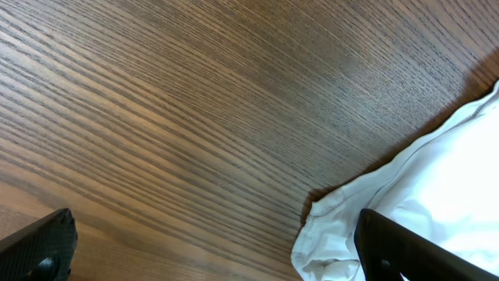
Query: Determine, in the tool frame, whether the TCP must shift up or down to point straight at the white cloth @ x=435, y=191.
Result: Down.
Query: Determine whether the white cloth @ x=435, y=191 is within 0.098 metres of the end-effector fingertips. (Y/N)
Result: N.
